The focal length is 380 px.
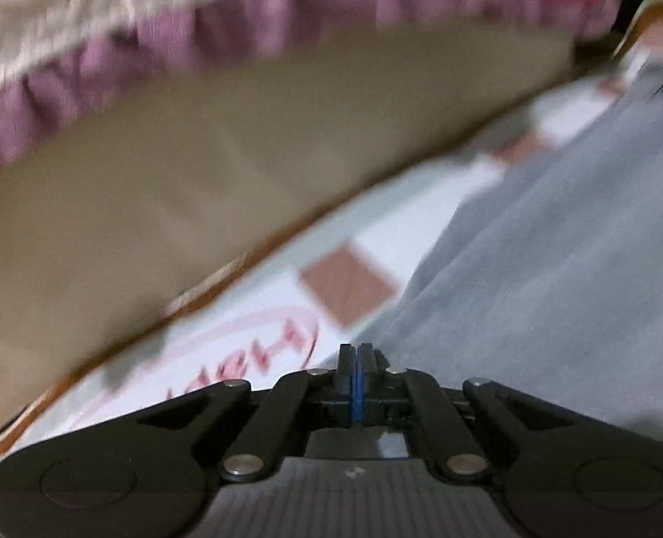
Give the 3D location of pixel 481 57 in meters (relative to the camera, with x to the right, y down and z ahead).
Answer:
(0.131, -0.189, 0.282)

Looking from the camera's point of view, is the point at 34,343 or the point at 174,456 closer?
the point at 174,456

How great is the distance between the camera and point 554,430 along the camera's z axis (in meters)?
0.064

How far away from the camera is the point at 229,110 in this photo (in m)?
0.222

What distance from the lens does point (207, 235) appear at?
0.262 metres

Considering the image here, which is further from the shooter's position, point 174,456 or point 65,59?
point 65,59

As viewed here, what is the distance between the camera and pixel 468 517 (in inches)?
1.88

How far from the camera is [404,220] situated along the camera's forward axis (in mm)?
263

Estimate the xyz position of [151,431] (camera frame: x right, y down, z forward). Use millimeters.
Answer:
(-39, 34, 69)

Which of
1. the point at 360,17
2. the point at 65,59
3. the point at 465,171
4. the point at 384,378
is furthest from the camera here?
the point at 465,171

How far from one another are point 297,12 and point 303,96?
0.198 feet

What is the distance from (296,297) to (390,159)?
5.42 inches

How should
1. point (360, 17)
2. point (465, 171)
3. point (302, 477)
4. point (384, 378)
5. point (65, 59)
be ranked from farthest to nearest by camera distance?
point (465, 171)
point (360, 17)
point (65, 59)
point (384, 378)
point (302, 477)

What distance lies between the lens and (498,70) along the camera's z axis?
297mm

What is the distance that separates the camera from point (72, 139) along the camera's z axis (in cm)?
18.3

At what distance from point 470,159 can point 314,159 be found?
133mm

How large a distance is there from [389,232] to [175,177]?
0.150 meters

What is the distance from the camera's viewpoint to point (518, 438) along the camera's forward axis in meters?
0.065

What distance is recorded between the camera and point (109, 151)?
20.1 centimetres

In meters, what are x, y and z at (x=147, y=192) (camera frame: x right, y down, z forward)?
(-0.122, -0.050, 0.227)

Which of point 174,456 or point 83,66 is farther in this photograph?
point 83,66

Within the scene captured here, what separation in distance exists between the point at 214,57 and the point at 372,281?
6.66 inches

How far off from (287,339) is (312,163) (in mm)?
126
